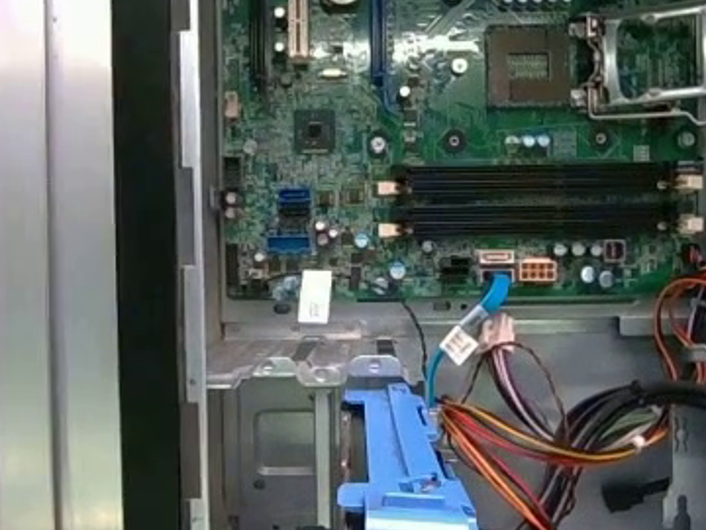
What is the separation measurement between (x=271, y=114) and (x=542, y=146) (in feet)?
0.458

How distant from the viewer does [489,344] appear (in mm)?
395

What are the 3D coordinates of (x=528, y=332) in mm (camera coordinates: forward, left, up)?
(407, -92, -35)

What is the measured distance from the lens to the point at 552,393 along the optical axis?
41.0 cm

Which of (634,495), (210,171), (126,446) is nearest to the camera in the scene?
(126,446)

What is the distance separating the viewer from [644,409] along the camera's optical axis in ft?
1.265

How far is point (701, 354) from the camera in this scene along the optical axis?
1.201ft

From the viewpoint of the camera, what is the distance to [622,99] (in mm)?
387

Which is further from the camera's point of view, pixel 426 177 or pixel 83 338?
pixel 83 338

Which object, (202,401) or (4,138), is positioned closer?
(202,401)

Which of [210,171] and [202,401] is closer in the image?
[202,401]

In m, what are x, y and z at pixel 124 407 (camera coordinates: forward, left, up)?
(0.246, 0.073, -0.045)

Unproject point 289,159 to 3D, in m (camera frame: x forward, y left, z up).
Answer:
(0.399, 0.033, 0.054)

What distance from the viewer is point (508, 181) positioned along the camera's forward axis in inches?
15.48

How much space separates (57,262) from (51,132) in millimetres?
71

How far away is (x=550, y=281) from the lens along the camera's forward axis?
39.4cm

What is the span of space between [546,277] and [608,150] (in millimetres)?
74

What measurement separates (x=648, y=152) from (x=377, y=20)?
15.4cm

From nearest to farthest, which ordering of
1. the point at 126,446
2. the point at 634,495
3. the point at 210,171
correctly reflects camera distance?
the point at 126,446
the point at 210,171
the point at 634,495

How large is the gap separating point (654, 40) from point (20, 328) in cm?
36.9

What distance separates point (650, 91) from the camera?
382 mm

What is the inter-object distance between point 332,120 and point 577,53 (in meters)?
0.130

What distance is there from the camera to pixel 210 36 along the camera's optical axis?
38.2 centimetres
